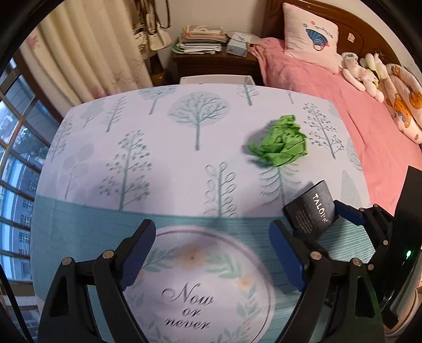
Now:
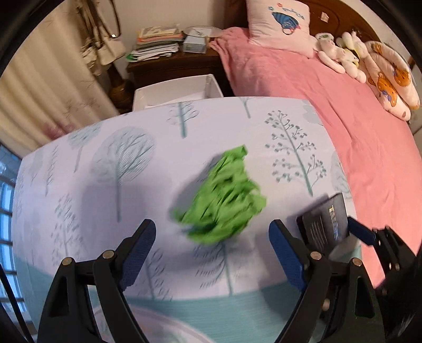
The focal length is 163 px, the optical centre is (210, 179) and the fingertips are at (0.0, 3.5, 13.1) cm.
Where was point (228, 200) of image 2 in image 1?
[290, 135]
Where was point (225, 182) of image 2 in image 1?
[287, 126]
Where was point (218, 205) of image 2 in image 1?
[285, 136]
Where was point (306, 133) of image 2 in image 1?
[330, 121]
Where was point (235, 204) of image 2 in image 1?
[295, 138]
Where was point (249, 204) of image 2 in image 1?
[302, 140]
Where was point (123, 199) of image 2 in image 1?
[201, 135]
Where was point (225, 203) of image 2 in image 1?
[289, 136]
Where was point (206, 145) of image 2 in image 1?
[266, 113]
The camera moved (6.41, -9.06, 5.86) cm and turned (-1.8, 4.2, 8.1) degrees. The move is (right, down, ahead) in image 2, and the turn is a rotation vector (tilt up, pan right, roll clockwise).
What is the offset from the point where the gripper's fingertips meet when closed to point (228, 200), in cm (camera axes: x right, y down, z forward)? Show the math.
Match in image 1: (290, 135)
Lens distortion: too large to triangulate
Depth ≈ 12.8 cm
Right of the camera = (x - centre x) · depth / focal length = (228 - 210) · 12.8 / 163 = 1.4 cm
Down from the camera = (y - centre y) · depth / focal length = (200 - 179) · 12.8 / 163 = 1.6 cm
From the fingertips = (right, down, depth) - fingertips = (1.4, 1.6, 12.8) - (0.0, 3.5, 13.1) = (1.4, -1.9, -0.3) cm
Between the fingers? no
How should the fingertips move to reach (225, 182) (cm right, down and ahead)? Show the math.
Match in image 1: (287, 126)
Lens distortion: too large to triangulate
Depth ≈ 13.3 cm
Right of the camera = (x - centre x) · depth / focal length = (225 - 210) · 13.3 / 163 = 1.2 cm
Down from the camera = (y - centre y) · depth / focal length = (182 - 179) · 13.3 / 163 = 0.2 cm
From the fingertips = (right, down, depth) - fingertips = (1.2, 0.2, 13.3) - (0.0, 3.5, 13.1) = (1.2, -3.3, 0.2) cm
Between the fingers? no
